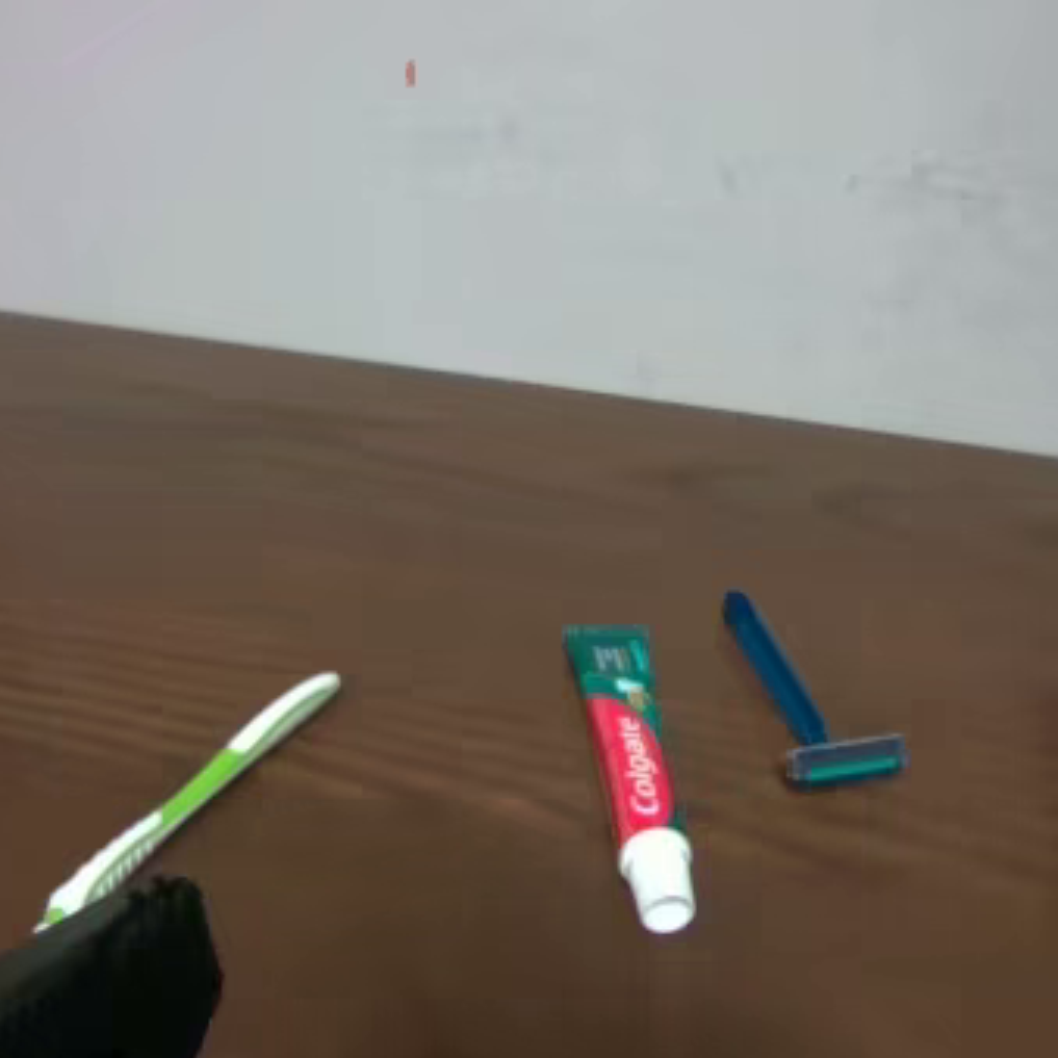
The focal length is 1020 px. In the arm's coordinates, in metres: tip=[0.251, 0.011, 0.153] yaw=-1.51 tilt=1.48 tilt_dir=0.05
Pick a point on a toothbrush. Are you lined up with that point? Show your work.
Toothbrush: at (188, 800)
Spot straight below the gripper: below the picture
Error right in the picture ≈ -0.128 m
Error up in the picture ≈ 0.163 m
Picture right, in the arm's axes = (cos(yaw), sin(yaw)) = (cos(-1.51), sin(-1.51)) = (0.061, -0.998)
Picture up, in the arm's axes = (-sin(yaw), cos(yaw)) = (0.998, 0.061)
Move = error right × picture right + error up × picture up = -0.128 × (0.061, -0.998) + 0.163 × (0.998, 0.061) = (0.155, 0.138) m
Target = tip + move = (0.251, 0.011) + (0.155, 0.138) = (0.406, 0.149) m
Length of the move = √(0.155² + 0.138²) = 0.208 m
Lined up (within 0.02 m)? 0.208 ≥ 0.02, so no
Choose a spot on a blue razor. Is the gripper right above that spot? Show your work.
Blue razor: at (794, 691)
Spot straight below the gripper: below the picture
Error right in the picture ≈ 0.067 m
Error up in the picture ≈ 0.238 m
Picture right, in the arm's axes = (cos(yaw), sin(yaw)) = (cos(-1.51), sin(-1.51)) = (0.061, -0.998)
Picture up, in the arm's axes = (-sin(yaw), cos(yaw)) = (0.998, 0.061)
Move = error right × picture right + error up × picture up = 0.067 × (0.061, -0.998) + 0.238 × (0.998, 0.061) = (0.242, -0.052) m
Target = tip + move = (0.251, 0.011) + (0.242, -0.052) = (0.493, -0.041) m
Length of the move = √(0.242² + (-0.052)²) = 0.248 m
Lined up (within 0.02 m)? 0.248 ≥ 0.02, so no
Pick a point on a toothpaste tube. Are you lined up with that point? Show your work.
Toothpaste tube: at (631, 775)
Spot straight below the gripper: below the picture
Error right in the picture ≈ 0.007 m
Error up in the picture ≈ 0.179 m
Picture right, in the arm's axes = (cos(yaw), sin(yaw)) = (cos(-1.51), sin(-1.51)) = (0.061, -0.998)
Picture up, in the arm's axes = (-sin(yaw), cos(yaw)) = (0.998, 0.061)
Move = error right × picture right + error up × picture up = 0.007 × (0.061, -0.998) + 0.179 × (0.998, 0.061) = (0.179, 0.004) m
Target = tip + move = (0.251, 0.011) + (0.179, 0.004) = (0.430, 0.015) m
Length of the move = √(0.179² + 0.004²) = 0.179 m
Lined up (within 0.02 m)? 0.179 ≥ 0.02, so no
